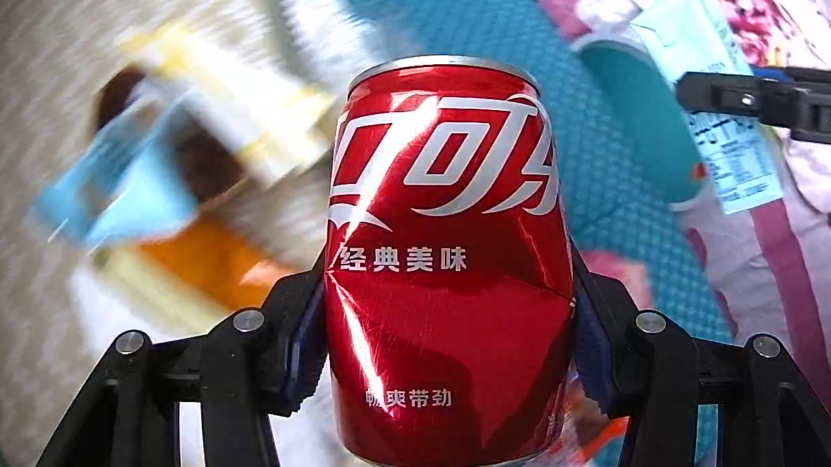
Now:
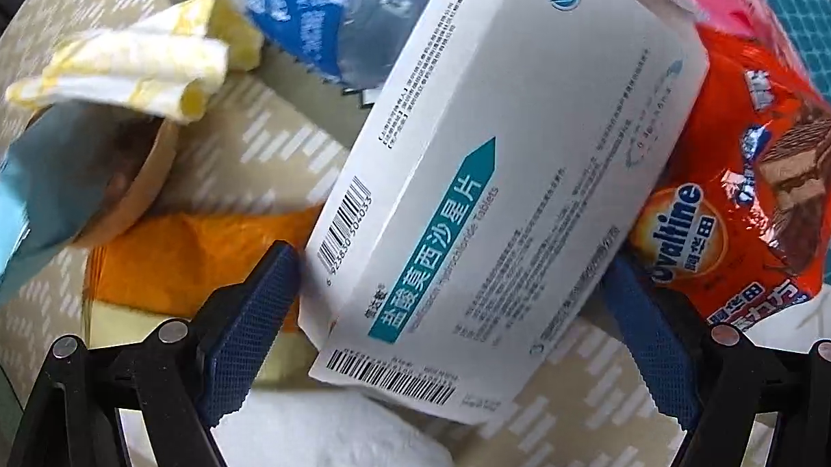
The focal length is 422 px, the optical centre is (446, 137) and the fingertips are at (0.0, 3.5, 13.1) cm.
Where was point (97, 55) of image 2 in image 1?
[220, 81]
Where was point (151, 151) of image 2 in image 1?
[227, 190]
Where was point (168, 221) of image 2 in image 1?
[212, 229]
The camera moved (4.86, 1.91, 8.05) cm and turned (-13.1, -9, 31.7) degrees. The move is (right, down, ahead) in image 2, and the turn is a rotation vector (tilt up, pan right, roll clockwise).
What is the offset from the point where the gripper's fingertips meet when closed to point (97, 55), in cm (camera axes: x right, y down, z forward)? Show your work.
Match in image 1: (220, 81)
Lens distortion: too large to triangulate
Depth by eye ≈ 13.6 cm
Right of the camera ≈ -15.4 cm
Down from the camera ≈ -3.6 cm
Offset = (right, down, depth) - fingertips = (-15.4, -3.6, 13.6) - (0.0, 3.5, 13.1) = (-15.4, -7.1, 0.5) cm
Is that point where the fingertips would close? no
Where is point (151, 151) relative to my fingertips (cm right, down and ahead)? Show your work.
Match in image 1: (227, 190)
Lens distortion: too large to triangulate
Depth by eye ≈ 12.6 cm
Right of the camera ≈ -10.7 cm
Down from the camera ≈ 0.5 cm
Offset = (right, down, depth) - fingertips = (-10.7, 0.5, 12.6) - (0.0, 3.5, 13.1) = (-10.7, -3.0, -0.5) cm
Is that point where the fingertips would close? no
